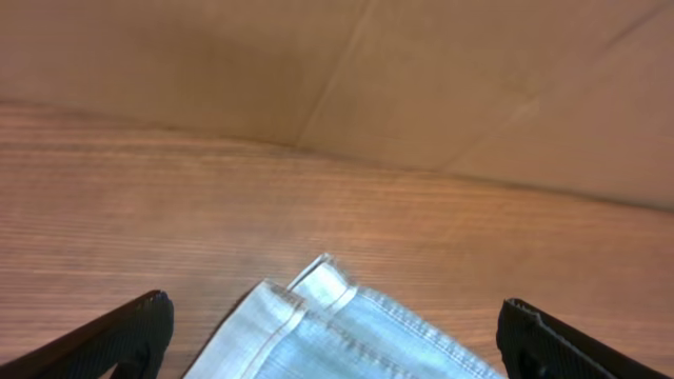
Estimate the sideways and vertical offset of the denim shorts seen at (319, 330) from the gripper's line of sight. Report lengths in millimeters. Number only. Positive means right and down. (-13, +122)
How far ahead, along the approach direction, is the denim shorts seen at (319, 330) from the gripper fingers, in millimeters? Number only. 102
